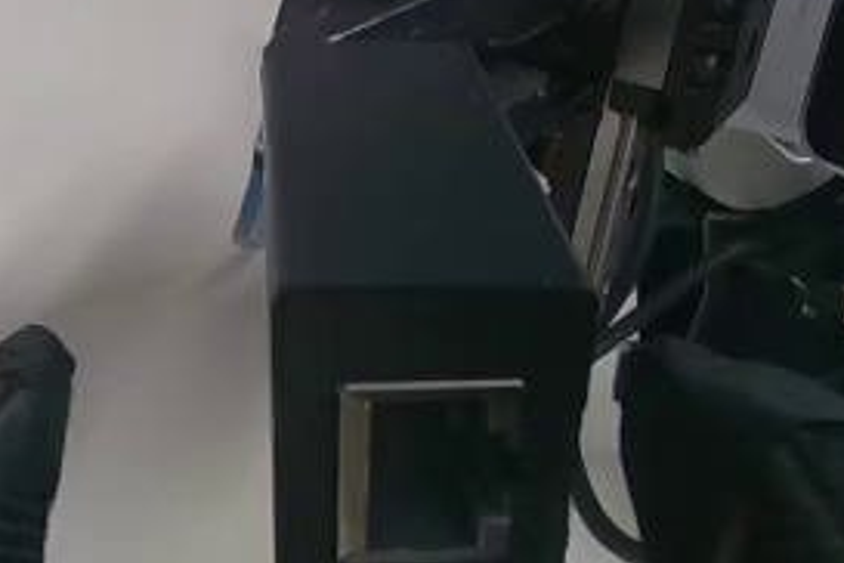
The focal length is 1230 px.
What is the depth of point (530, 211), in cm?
9.0
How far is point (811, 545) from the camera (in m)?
0.069
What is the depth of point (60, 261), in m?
0.339
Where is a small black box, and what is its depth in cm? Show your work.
Position in the image: (431, 301)
Endpoints: (276, 468), (567, 461)
Size in the image = sqrt((567 - 276)^2 + (468 - 461)^2) = 291 px
Real size: about 2.0 cm
Depth = focal length * real size / size in the image = 1230 * 2.0 / 291 = 8.5 cm
